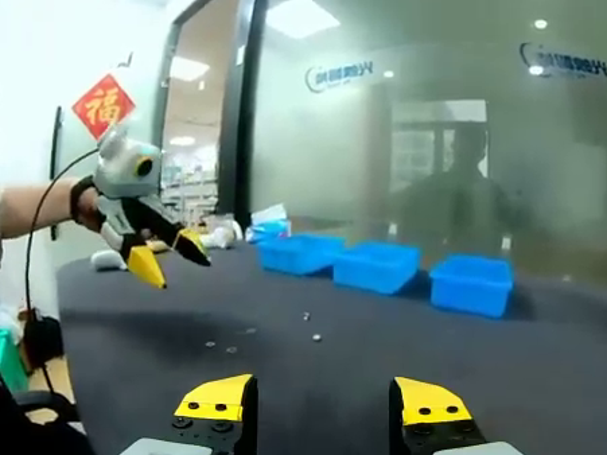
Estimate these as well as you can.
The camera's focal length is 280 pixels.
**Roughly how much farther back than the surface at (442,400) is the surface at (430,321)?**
0.243 metres

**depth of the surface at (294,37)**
0.870 metres

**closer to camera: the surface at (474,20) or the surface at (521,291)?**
The surface at (521,291)

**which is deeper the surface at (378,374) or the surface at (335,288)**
The surface at (335,288)

